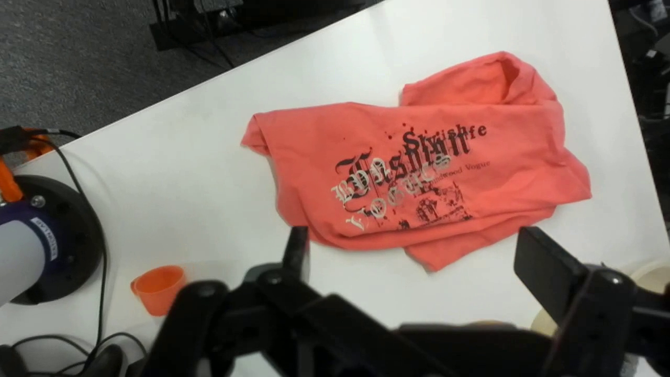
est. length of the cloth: 15.7 in
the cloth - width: 9.6 in
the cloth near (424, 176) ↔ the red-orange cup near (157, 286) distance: 14.8 in
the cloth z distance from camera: 20.3 in
